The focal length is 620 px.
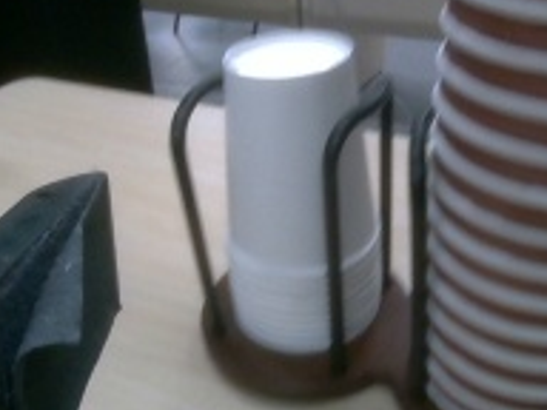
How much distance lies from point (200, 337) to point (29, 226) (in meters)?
0.257

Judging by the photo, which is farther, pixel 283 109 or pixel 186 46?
pixel 186 46

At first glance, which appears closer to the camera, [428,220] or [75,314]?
[75,314]

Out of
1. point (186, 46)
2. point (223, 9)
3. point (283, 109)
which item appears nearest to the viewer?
point (283, 109)

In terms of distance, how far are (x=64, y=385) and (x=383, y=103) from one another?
189mm

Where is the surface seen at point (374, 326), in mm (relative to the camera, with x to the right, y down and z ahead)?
(50, 59, 306)

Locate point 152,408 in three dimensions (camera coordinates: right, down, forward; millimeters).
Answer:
(-55, 93, 293)

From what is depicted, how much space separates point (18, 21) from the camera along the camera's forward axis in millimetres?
1445

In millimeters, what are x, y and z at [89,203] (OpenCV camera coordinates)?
(-26, 0, 90)

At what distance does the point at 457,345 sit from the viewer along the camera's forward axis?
23.4 centimetres

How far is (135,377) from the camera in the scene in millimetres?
309

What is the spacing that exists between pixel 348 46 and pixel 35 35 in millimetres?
1392

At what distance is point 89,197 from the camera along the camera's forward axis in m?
0.091

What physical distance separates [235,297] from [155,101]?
1.135 ft

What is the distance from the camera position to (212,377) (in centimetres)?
30.6

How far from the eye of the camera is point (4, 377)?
0.069 metres

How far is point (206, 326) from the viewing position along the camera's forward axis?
31.8 cm

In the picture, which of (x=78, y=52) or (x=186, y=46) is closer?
(x=78, y=52)

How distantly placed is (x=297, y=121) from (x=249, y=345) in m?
0.120

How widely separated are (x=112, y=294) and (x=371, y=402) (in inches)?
8.40

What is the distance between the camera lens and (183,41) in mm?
2758

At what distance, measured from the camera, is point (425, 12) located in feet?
5.228

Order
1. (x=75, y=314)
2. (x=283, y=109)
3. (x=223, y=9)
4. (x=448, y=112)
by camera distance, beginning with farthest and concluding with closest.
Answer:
(x=223, y=9) → (x=283, y=109) → (x=448, y=112) → (x=75, y=314)
